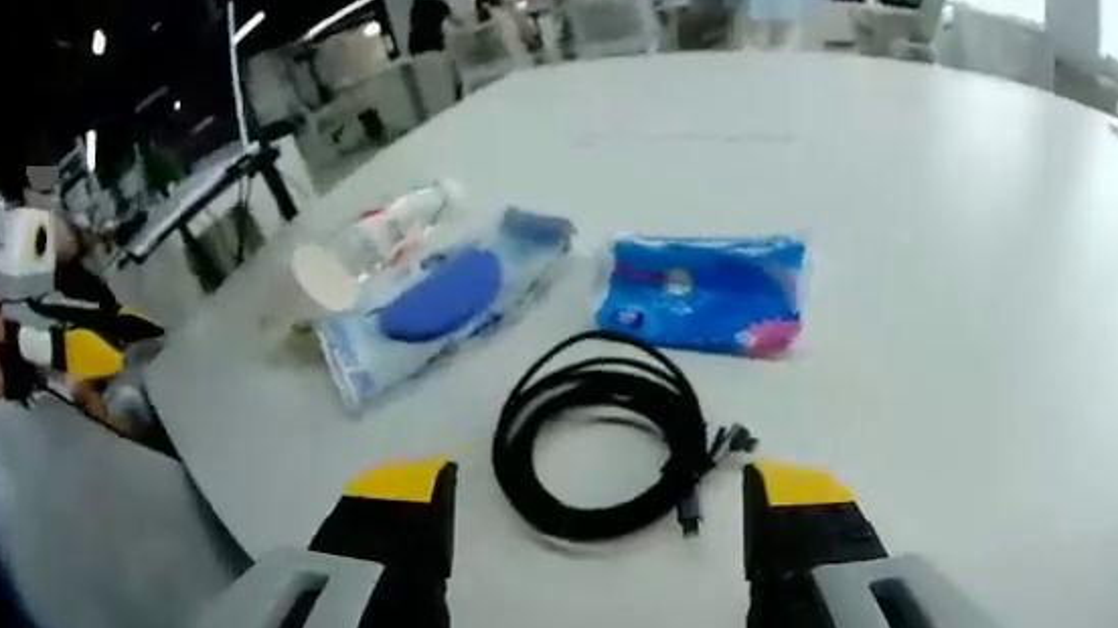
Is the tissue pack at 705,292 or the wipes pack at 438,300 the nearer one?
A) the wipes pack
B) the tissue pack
B
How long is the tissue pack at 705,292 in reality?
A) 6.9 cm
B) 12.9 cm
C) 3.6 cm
B
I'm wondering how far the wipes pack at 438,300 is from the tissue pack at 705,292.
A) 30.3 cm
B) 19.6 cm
B
